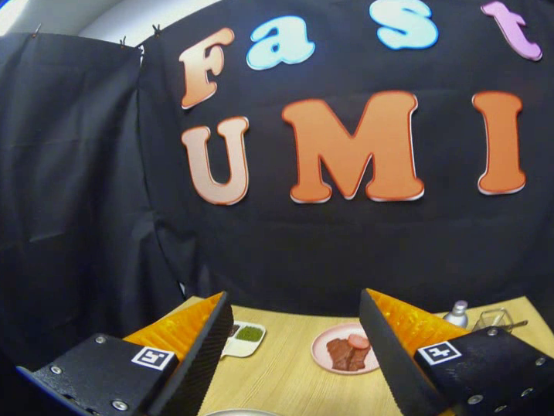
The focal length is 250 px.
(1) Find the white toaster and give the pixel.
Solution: Not in the image
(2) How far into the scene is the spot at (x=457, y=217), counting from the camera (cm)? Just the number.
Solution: 55.1
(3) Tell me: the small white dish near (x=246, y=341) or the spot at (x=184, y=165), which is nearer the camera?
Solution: small white dish near (x=246, y=341)
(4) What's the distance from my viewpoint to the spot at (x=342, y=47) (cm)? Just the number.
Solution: 55.5
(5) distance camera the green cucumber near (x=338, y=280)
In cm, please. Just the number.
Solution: No green cucumber visible
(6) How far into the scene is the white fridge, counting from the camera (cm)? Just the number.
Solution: Not found
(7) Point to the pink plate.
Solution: (x=321, y=349)
